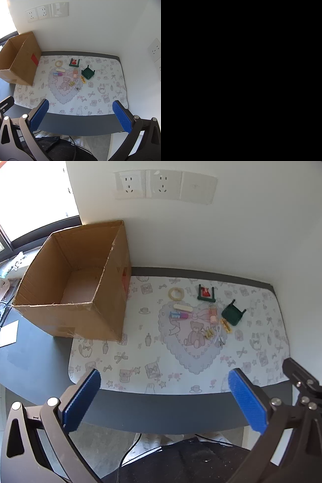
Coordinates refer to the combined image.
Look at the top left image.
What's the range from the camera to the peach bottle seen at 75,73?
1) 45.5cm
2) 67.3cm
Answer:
1
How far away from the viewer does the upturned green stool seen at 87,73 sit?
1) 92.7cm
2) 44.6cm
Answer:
2
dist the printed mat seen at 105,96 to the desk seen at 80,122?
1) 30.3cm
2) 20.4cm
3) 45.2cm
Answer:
2
